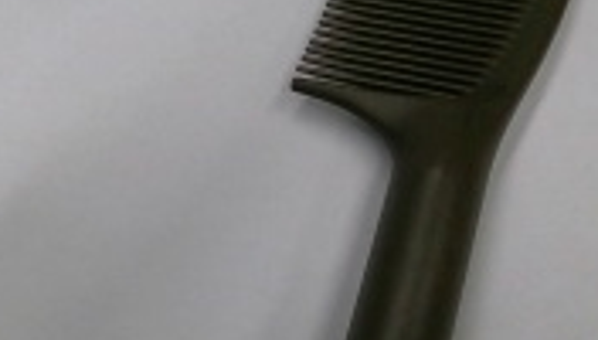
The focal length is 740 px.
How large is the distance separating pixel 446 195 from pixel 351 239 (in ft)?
0.071

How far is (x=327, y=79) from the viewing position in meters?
0.166

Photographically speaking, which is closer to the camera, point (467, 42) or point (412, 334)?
point (412, 334)

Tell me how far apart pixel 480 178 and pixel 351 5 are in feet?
0.168

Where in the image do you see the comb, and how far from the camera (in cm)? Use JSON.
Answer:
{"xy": [419, 297], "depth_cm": 13.9}

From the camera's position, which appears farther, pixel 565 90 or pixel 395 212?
pixel 565 90

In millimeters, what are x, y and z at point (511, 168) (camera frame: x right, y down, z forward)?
(45, 0, 166)

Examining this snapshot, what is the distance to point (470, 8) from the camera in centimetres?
17.3

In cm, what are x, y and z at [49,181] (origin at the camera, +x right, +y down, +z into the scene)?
(-5.6, 0.3, 16.1)

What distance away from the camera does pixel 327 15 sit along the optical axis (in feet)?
0.576

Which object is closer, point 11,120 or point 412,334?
point 412,334

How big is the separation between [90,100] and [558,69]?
10.6 cm

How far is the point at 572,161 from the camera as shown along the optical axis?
0.167 metres

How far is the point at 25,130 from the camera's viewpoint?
166mm

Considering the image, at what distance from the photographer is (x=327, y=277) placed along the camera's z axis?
154 millimetres

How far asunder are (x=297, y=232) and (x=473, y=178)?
37 millimetres

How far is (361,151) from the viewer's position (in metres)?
0.166

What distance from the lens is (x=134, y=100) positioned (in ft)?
0.559
